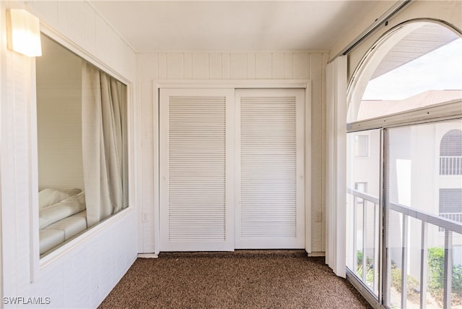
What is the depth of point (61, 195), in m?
1.529
